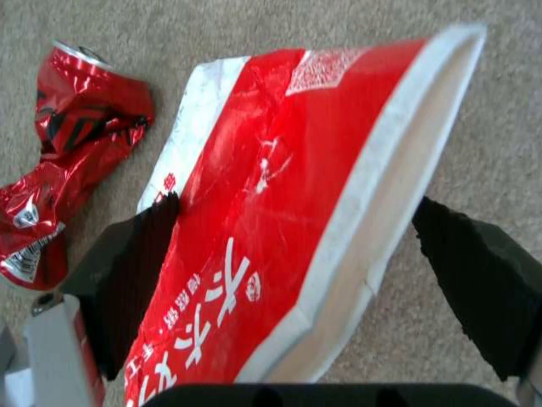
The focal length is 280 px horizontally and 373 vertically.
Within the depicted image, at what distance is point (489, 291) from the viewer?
8.1 cm

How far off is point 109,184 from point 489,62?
0.799ft

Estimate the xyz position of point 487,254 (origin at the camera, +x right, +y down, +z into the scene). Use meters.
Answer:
(0.064, 0.011, 0.081)

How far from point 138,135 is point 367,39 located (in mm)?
156

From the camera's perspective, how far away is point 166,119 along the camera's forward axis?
0.196 metres

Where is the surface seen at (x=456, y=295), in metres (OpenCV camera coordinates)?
(0.064, 0.024, 0.095)

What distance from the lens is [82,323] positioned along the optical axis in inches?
2.69

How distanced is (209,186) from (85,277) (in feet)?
0.192

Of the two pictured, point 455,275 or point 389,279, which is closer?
point 455,275

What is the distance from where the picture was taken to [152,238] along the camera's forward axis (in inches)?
4.10

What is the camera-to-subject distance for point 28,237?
164 millimetres

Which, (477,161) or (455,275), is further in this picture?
(477,161)

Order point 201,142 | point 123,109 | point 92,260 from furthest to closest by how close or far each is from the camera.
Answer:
1. point 123,109
2. point 201,142
3. point 92,260

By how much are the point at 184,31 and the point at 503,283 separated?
21.0 centimetres

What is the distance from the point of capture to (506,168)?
0.452ft

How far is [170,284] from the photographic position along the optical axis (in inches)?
5.00

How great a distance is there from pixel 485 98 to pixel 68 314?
18.7 cm

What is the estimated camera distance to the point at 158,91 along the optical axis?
201mm

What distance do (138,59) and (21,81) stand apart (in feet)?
0.382

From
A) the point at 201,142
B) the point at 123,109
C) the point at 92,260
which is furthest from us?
the point at 123,109

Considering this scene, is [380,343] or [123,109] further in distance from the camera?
[123,109]

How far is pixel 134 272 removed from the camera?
90 mm

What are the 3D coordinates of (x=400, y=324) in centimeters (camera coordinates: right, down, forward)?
(6.7, 4.7, 14.2)
